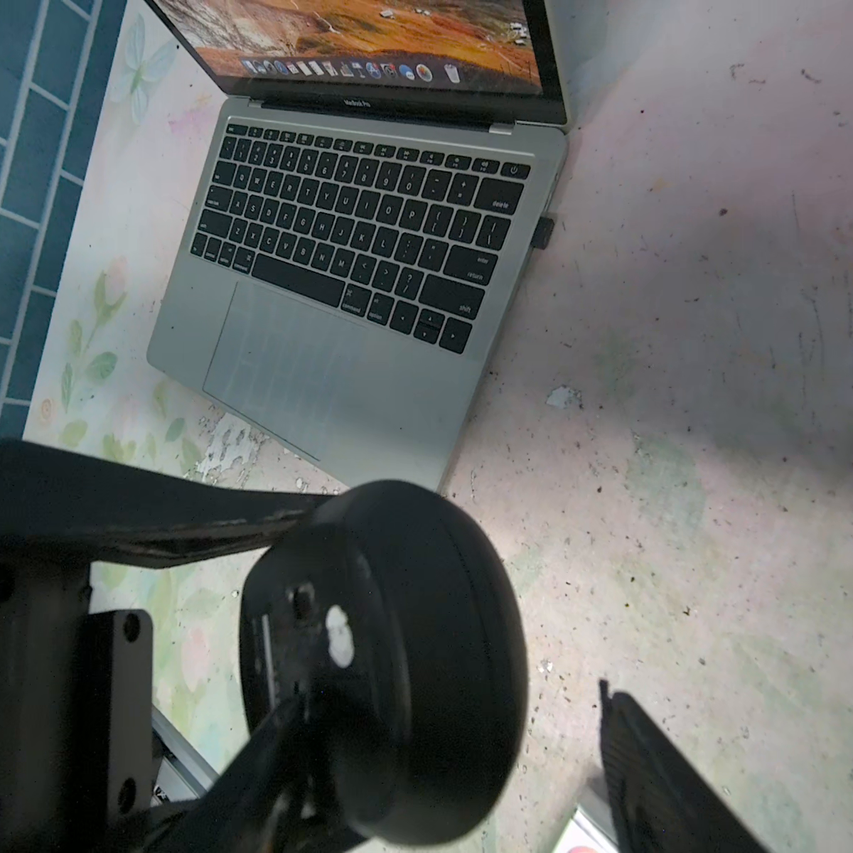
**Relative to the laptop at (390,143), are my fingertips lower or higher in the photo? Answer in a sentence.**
In the photo, the fingertips appear lower than the laptop at (390,143).

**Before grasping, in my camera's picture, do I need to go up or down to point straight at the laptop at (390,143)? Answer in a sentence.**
In the gripper's camera frame, the direction toward the laptop at (390,143) is up.

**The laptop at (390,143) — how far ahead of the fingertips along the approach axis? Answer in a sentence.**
Along the gripper's pointing direction, the laptop at (390,143) lies ahead of the fingertips by 11.3 inches.

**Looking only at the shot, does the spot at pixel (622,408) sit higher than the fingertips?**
Yes.

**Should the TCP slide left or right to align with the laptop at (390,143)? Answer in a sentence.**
From the hand's current position, the laptop at (390,143) is to the left.

